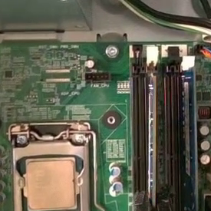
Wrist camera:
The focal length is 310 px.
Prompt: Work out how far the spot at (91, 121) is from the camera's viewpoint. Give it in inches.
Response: 7.7 in

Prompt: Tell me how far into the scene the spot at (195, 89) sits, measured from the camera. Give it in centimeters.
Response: 16.4 cm

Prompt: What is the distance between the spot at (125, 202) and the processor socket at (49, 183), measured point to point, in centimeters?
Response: 4.9 cm

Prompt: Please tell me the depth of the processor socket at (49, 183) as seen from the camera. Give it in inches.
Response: 7.6 in

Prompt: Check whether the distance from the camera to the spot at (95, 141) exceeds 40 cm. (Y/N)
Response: N

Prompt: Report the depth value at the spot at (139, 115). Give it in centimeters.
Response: 18.7 cm

